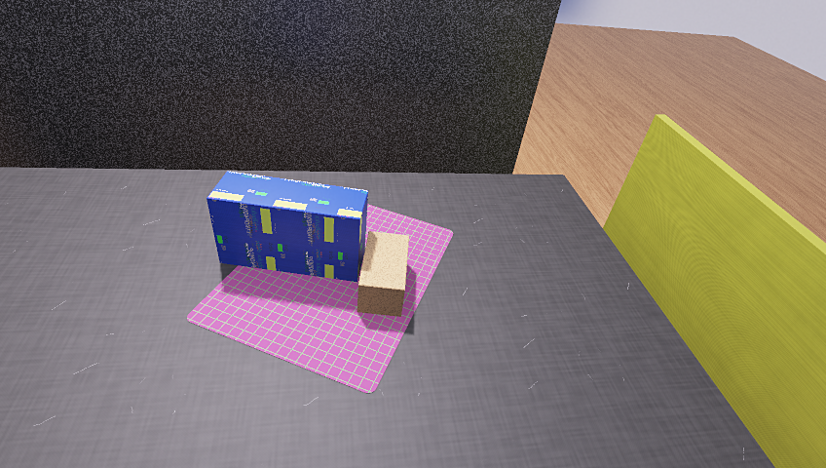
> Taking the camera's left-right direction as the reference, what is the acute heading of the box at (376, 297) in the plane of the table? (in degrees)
87
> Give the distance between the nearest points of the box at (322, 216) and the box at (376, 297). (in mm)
5
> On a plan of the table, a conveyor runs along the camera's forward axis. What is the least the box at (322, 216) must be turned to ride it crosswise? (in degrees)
5
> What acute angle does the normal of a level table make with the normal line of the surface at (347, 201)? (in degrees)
0
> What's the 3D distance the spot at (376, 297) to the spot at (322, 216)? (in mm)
113
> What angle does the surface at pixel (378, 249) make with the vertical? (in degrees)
90
